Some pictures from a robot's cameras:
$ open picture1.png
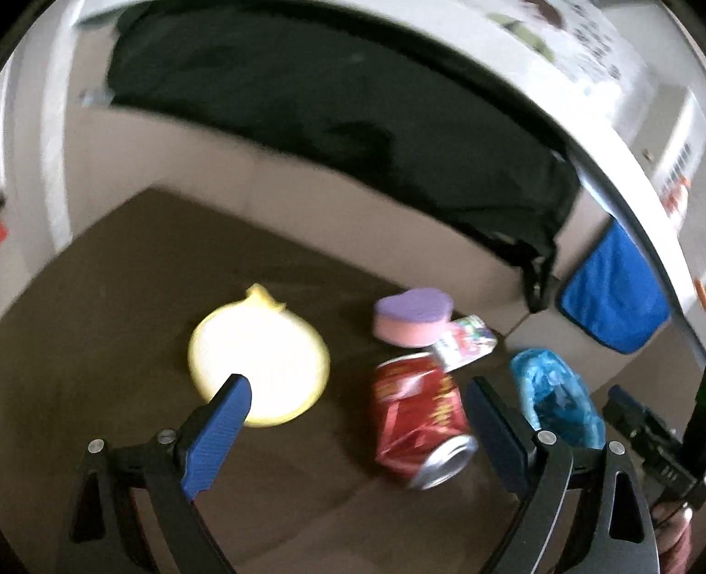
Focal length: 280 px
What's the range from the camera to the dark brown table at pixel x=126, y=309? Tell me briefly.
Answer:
18.7 cm or so.
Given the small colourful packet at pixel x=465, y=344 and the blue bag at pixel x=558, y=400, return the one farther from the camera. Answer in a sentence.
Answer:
That's the blue bag.
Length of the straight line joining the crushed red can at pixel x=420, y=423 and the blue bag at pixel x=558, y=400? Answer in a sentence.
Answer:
It comes to 40.6 cm.
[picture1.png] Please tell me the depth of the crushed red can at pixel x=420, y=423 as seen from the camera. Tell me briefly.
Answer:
18.9 cm, roughly.
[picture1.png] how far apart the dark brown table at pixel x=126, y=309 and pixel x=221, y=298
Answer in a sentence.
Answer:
They're about 9.4 cm apart.
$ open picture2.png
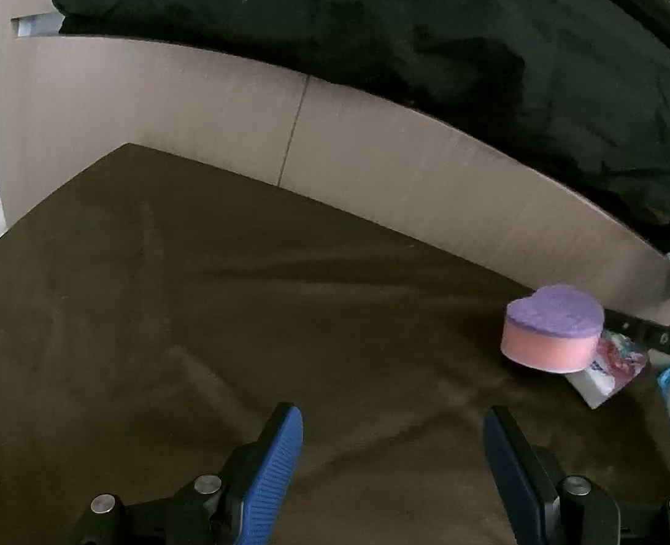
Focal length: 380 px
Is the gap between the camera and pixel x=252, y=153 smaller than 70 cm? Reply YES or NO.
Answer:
YES
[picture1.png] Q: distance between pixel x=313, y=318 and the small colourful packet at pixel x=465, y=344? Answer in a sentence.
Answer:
That's roughly 17.7 cm.
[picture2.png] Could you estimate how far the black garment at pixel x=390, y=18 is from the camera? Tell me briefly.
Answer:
Looks like 20.8 cm.
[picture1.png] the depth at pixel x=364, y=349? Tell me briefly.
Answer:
About 27.5 cm.
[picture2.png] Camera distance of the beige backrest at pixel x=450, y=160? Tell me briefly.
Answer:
Roughly 27.8 cm.
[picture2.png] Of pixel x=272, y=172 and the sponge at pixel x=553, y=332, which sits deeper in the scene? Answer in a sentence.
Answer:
I think pixel x=272, y=172.
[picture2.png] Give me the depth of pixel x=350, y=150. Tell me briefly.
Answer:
Approximately 29.4 cm.
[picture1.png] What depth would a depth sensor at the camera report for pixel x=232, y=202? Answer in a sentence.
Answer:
Pixel x=232, y=202 sits about 34.3 cm away.
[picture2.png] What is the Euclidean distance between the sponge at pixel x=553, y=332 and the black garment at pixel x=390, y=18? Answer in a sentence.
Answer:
They're about 23.0 cm apart.
